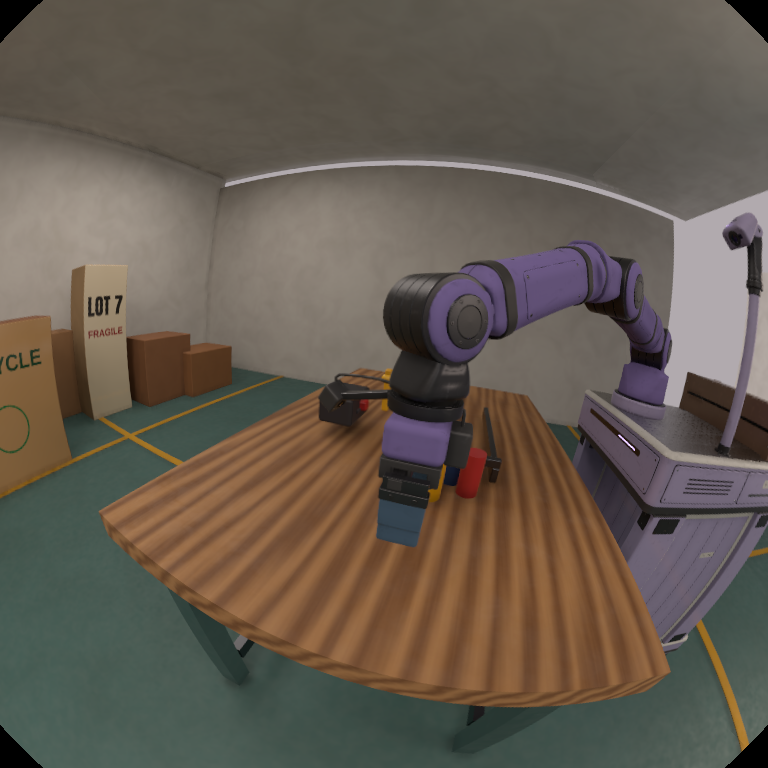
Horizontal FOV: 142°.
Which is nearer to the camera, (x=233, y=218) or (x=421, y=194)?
(x=421, y=194)

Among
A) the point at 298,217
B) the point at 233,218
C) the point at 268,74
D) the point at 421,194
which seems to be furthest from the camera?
the point at 233,218

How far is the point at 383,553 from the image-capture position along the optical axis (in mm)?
442

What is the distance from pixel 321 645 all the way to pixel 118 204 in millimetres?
4581

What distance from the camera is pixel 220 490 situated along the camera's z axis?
531mm

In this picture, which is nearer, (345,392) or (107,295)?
(345,392)

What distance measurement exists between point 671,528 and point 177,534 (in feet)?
3.324

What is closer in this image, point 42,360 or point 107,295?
point 42,360

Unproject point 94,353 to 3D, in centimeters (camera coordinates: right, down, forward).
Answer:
(-266.4, -28.1, 195.4)

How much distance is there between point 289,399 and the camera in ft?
11.113

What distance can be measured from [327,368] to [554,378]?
2.916 m

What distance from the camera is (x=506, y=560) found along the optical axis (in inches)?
16.94

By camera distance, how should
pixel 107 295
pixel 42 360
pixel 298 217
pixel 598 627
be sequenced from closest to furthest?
pixel 598 627 → pixel 42 360 → pixel 107 295 → pixel 298 217

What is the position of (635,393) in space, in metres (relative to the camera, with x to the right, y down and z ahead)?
(0.715, 0.027, 0.677)

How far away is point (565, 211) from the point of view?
2857 millimetres

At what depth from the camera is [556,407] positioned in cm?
341.3

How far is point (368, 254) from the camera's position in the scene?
142.35 inches

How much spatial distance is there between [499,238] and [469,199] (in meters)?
0.600

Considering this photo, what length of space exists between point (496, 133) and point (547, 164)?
85.1 cm

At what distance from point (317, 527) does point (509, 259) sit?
0.488m

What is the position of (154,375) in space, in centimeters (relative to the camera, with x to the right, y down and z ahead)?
(-236.5, -8.8, 258.2)

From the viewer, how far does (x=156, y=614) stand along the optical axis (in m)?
0.724

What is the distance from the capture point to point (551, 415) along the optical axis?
3.451 m
